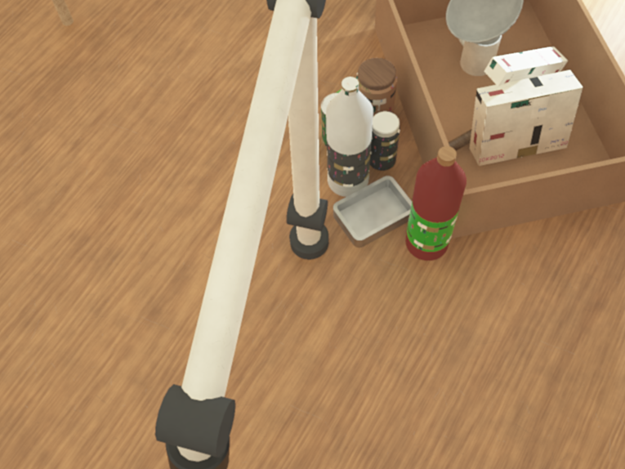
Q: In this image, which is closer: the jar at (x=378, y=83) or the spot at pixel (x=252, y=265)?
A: the spot at pixel (x=252, y=265)
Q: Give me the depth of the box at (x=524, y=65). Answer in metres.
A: 1.45 metres
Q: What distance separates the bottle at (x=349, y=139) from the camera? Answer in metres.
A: 1.34 metres
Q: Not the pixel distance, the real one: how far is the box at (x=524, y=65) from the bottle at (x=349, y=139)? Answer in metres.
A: 0.41 metres
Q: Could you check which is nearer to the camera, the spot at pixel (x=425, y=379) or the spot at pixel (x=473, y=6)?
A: the spot at pixel (x=425, y=379)
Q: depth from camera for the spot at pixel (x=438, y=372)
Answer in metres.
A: 1.33 metres
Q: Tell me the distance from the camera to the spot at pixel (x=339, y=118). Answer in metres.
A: 1.31 metres
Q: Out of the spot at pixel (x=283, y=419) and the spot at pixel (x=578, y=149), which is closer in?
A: the spot at pixel (x=283, y=419)
